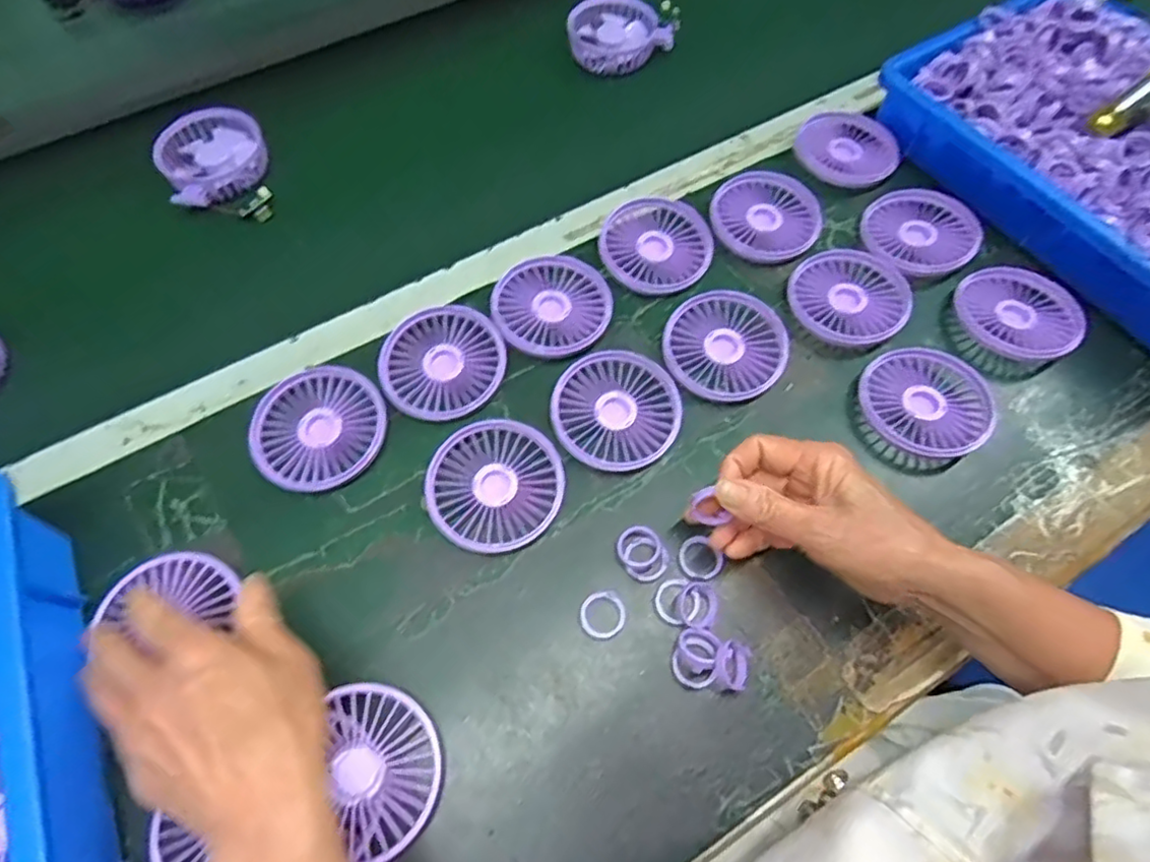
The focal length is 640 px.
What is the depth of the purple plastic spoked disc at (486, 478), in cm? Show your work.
Endpoints: (424, 486), (565, 486)
Real size ≈ 9.4 cm
Size in pixels = 565 - 424 = 141 px
Distance = focal length * real size / size in pixels = 640 * 9.4 / 141 = 42.7 cm
